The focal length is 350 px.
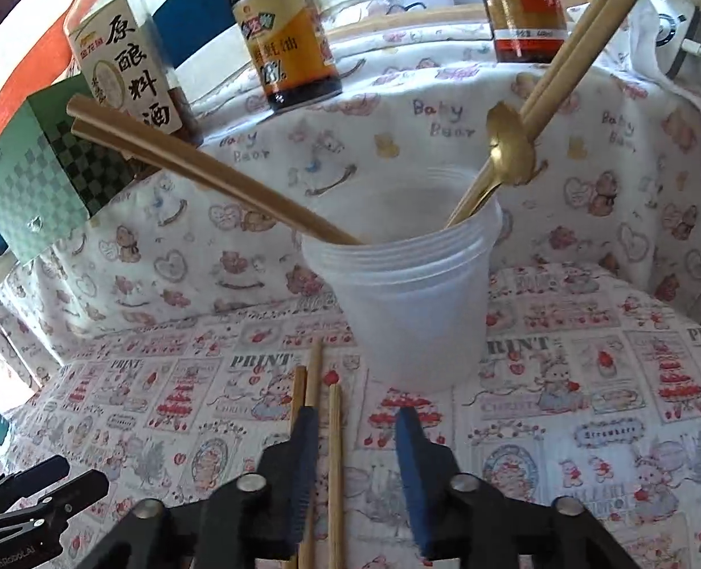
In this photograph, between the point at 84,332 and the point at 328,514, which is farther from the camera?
the point at 84,332

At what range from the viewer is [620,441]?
0.127 m

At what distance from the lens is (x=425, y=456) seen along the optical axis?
0.276 feet

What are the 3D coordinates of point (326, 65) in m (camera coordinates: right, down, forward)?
(-0.018, -0.165, 0.224)

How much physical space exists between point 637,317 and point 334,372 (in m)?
0.221

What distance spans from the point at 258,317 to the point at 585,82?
31.6cm

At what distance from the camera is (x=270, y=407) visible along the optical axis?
8.42 inches

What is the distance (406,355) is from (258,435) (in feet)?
0.348

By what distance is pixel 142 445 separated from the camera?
0.693 feet

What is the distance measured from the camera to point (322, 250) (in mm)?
146

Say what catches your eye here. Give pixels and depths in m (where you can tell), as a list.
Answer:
- cable [699, 50]
- cooking wine bottle [127, 56]
- translucent plastic cup [412, 307]: 0.149 m
- green checkered box [47, 182]
- gold spoon [512, 141]: 0.102 m

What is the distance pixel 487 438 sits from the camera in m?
0.158

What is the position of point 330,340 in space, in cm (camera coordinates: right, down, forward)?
(-1.4, 4.0, 25.0)

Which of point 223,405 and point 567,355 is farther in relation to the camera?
point 223,405

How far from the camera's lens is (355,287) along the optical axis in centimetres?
14.6

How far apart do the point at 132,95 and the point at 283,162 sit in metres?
0.145

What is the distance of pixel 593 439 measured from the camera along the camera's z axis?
135 millimetres

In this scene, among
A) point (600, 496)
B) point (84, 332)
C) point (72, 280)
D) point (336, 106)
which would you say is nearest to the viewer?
point (600, 496)
